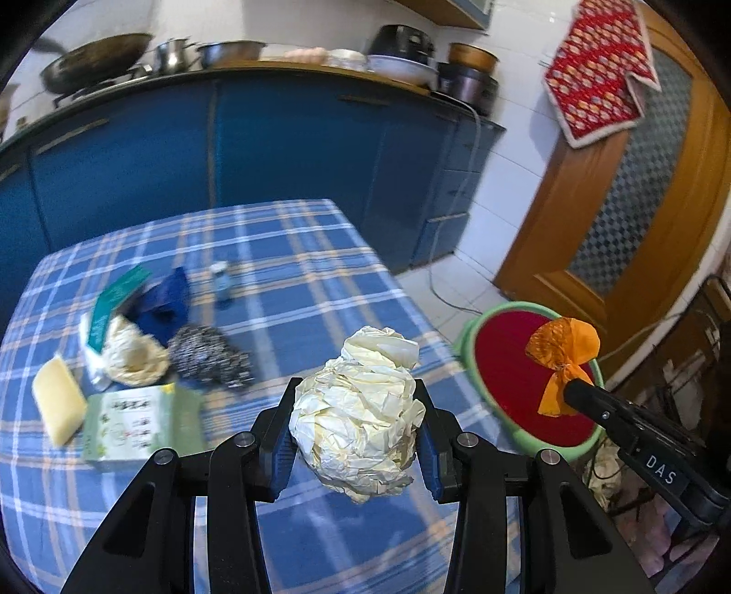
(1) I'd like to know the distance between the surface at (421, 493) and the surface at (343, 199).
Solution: ~75.6 cm
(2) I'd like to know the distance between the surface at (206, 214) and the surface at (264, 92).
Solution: ~29.2 cm
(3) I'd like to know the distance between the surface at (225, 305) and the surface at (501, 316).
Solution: ~36.9 cm
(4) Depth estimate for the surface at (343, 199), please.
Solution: It's roughly 76.6 cm from the lens.
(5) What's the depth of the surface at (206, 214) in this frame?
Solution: Approximately 37.8 cm.
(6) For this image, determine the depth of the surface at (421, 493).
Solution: Its depth is about 16.5 cm.
